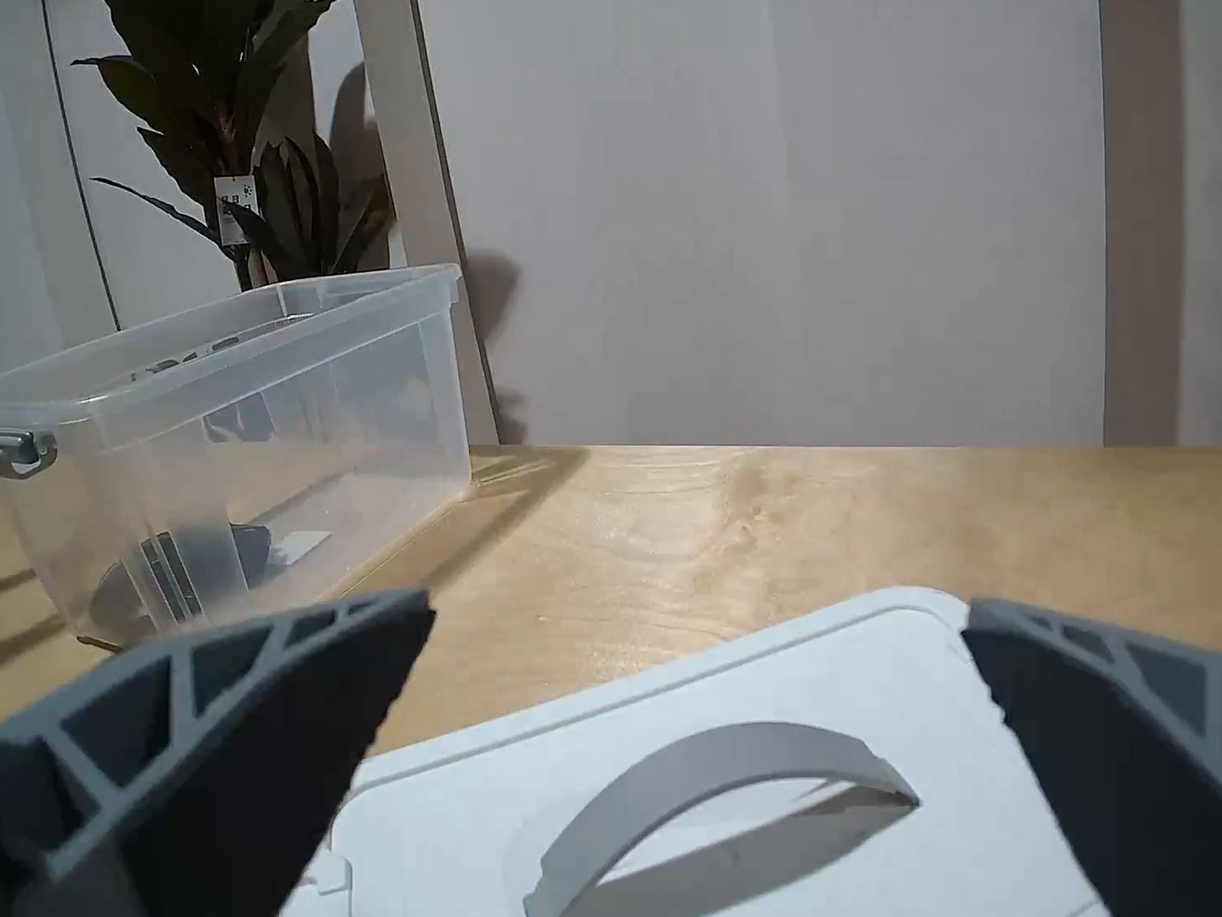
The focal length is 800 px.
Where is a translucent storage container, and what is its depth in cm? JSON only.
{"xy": [218, 460], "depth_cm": 38.1}
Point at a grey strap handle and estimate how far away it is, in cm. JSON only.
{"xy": [761, 751], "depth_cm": 23.0}
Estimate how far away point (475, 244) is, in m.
1.78
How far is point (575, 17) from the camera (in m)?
1.54
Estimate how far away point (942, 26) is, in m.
1.19
